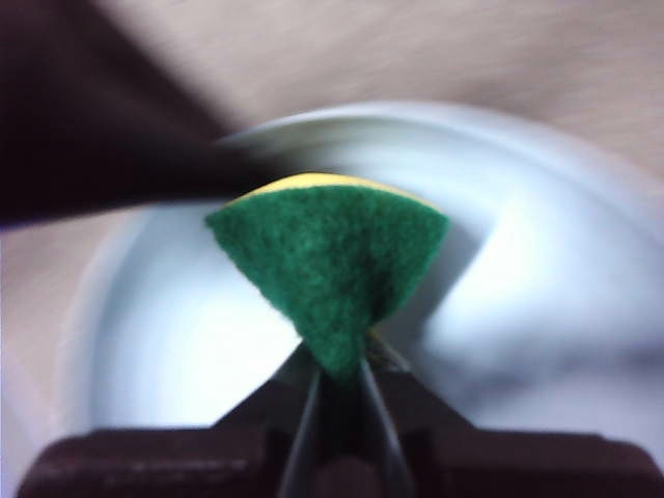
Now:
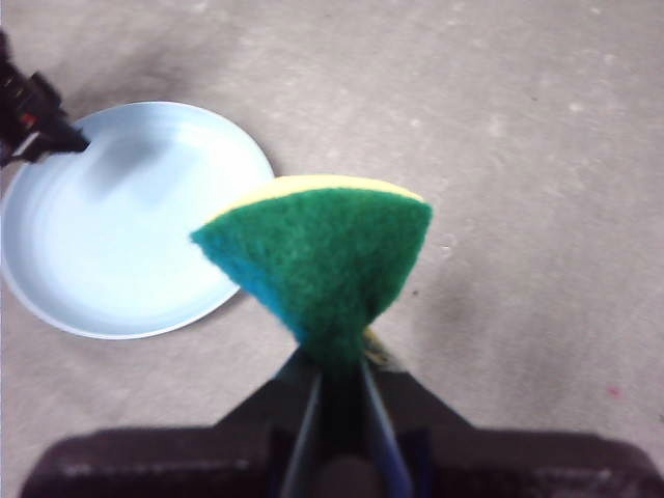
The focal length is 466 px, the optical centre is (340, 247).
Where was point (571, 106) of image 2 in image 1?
out of view
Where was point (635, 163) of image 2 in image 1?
out of view
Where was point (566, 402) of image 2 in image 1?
out of view
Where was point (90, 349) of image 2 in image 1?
hidden
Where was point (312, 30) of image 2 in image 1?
out of view
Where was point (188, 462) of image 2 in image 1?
on the gripper
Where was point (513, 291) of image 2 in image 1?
out of view
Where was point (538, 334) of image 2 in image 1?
out of view
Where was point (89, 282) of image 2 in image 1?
hidden
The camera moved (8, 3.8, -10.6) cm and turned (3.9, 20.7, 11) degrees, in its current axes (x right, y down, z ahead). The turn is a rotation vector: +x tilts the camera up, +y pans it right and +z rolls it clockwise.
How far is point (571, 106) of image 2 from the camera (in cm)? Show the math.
Match in image 1: out of view, so can't triangulate
Depth by eye ≈ 45.9 cm
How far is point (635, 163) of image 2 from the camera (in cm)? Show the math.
Match in image 1: out of view, so can't triangulate
Depth by eye ≈ 43.5 cm
